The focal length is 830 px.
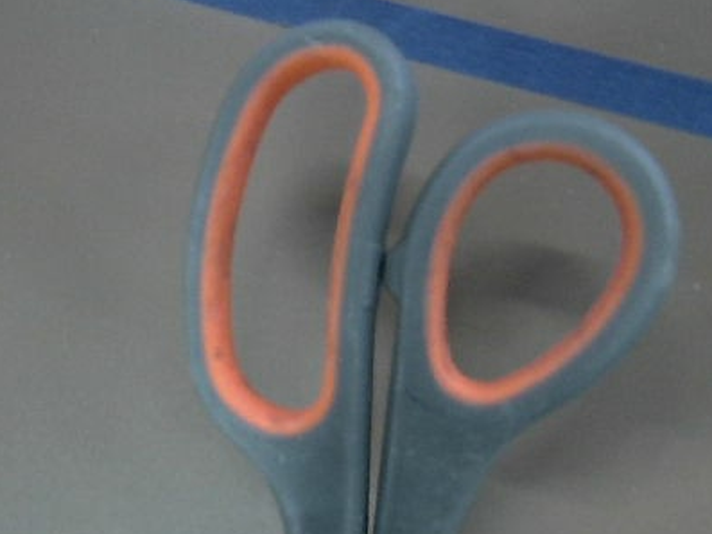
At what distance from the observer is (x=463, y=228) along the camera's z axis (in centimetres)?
16.9

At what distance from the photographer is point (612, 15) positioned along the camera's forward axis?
0.16m

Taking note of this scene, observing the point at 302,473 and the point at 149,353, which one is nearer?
the point at 302,473

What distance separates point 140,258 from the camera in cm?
17.9

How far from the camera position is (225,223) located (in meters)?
0.16

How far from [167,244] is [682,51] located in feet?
0.36

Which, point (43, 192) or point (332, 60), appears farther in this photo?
point (43, 192)

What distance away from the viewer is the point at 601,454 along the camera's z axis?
170 millimetres

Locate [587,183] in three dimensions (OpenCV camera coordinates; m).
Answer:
(0.045, -0.016, 0.166)

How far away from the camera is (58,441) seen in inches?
7.28

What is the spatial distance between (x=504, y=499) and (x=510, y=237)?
0.05 metres

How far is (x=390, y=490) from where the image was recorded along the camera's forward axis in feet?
0.47

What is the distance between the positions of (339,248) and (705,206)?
0.07 metres

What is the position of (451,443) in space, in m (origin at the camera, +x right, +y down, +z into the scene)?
(0.016, 0.030, 0.141)

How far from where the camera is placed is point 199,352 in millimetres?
153

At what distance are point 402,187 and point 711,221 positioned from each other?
59 millimetres

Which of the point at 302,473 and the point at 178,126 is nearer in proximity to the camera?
the point at 302,473

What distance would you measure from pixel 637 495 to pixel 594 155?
6.9 centimetres

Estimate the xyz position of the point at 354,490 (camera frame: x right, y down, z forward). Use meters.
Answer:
(0.000, 0.038, 0.140)

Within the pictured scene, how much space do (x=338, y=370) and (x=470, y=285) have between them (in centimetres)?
4.0

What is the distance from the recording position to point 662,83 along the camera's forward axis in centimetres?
16.3
